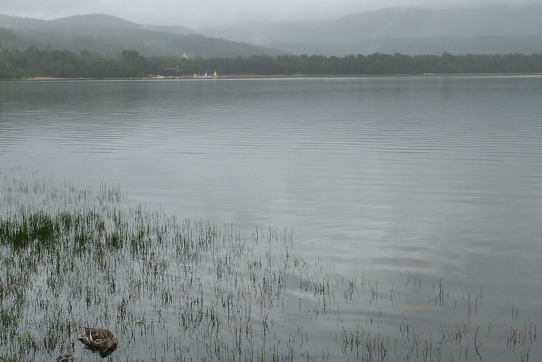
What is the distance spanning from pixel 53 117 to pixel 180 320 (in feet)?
222

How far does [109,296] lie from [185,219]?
8543mm

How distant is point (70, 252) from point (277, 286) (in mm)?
6229

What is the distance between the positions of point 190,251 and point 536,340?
9315mm

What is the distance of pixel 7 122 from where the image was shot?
6672 centimetres

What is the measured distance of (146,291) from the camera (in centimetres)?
1455

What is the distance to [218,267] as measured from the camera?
54.5 feet

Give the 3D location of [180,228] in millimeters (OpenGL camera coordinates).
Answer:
(-3053, -1573, -21073)

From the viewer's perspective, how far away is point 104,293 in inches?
564

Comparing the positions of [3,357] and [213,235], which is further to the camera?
[213,235]

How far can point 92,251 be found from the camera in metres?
17.8

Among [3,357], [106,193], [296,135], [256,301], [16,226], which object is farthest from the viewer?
[296,135]

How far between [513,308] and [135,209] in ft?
47.7

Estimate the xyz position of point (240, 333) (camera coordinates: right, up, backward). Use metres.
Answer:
(-0.61, -2.93, -12.33)

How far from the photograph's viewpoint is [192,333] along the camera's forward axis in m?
12.3

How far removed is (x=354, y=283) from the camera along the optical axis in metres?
15.7

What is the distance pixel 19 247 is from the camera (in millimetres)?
17871

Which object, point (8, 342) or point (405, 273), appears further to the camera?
point (405, 273)

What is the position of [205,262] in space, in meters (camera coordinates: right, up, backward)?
(-1.80, -2.19, -17.15)

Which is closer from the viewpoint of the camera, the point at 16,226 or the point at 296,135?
the point at 16,226

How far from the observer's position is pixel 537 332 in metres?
12.9

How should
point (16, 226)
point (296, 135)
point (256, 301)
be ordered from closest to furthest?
point (256, 301) < point (16, 226) < point (296, 135)

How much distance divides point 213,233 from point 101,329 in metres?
9.04
